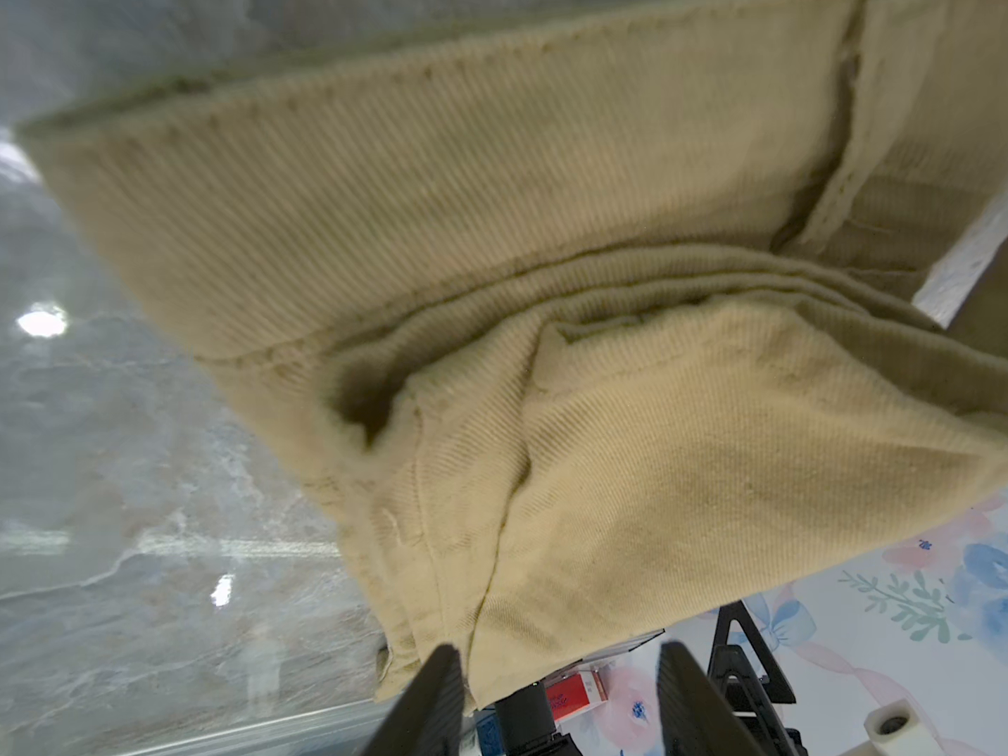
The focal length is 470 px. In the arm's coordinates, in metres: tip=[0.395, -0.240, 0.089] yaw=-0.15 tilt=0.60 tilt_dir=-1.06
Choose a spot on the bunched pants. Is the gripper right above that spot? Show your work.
Bunched pants: at (552, 400)
Where the gripper would land: (463, 387)
Offset right in the picture ≈ 0.017 m
Offset up in the picture ≈ 0.020 m (measured parallel to the ground, though from here the point appears below the landing spot)
Picture right, in the arm's axes = (cos(yaw), sin(yaw)) = (cos(-0.15), sin(-0.15)) = (0.989, -0.149)
Picture up, in the arm's axes = (-sin(yaw), cos(yaw)) = (0.149, 0.989)
Move = offset right · picture right + offset up · picture up = 0.017 · (0.989, -0.149) + 0.020 · (0.149, 0.989) = (0.020, 0.017) m
Goal = tip + move = (0.395, -0.240) + (0.020, 0.017) = (0.415, -0.223) m
Length of the move = √(0.020² + 0.017²) = 0.026 m
Lined up (within 0.02 m)? 0.026 ≥ 0.02, so no
